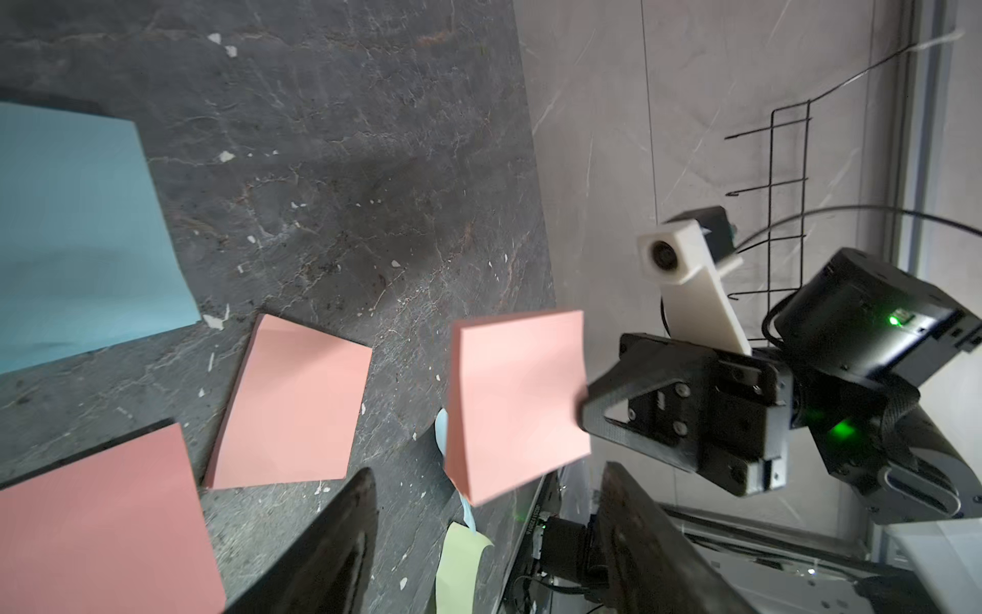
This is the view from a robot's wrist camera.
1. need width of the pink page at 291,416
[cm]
About 7.3 cm
